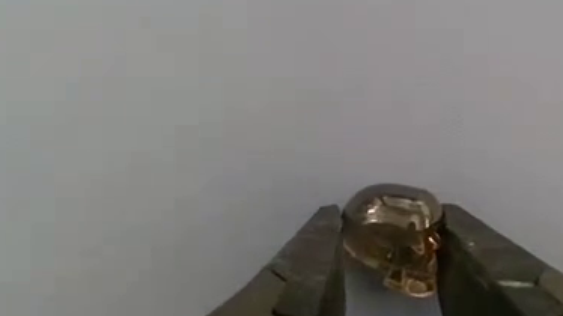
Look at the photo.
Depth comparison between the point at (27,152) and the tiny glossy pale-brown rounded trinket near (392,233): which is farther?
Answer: The point at (27,152)
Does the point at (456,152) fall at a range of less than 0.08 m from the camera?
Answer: No
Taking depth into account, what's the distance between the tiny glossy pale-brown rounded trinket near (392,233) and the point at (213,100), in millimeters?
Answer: 57 mm
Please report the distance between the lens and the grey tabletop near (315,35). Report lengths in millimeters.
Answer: 124 mm
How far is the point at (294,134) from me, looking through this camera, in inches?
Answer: 4.8 in
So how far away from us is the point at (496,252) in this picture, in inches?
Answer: 3.0 in
